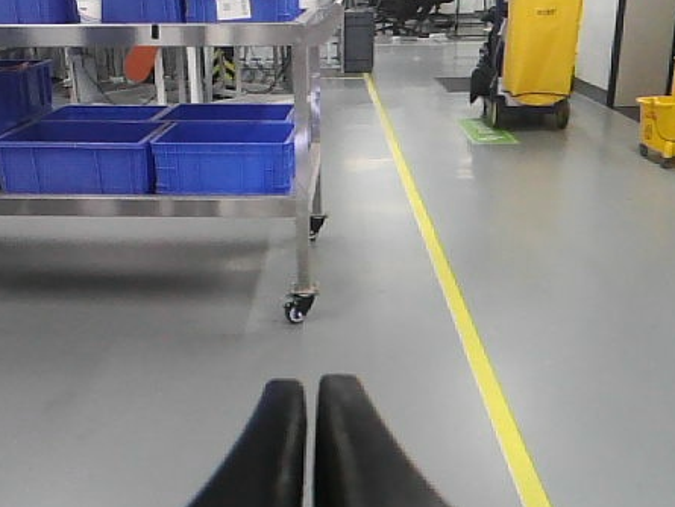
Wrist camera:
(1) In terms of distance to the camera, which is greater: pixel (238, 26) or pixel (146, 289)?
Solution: pixel (146, 289)
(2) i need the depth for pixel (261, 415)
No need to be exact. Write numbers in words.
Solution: ten centimetres
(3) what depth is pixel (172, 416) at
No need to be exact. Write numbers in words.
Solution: one hundred eighty centimetres
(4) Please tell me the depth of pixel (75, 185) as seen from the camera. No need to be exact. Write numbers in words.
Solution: two hundred eighteen centimetres
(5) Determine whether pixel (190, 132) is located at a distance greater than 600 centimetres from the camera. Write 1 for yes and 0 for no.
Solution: 0
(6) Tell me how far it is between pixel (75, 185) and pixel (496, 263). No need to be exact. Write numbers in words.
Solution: one hundred forty-six centimetres
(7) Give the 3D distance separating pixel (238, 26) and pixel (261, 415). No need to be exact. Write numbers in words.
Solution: one hundred ninety-seven centimetres
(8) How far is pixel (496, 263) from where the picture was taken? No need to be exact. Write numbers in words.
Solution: two hundred seventy-two centimetres
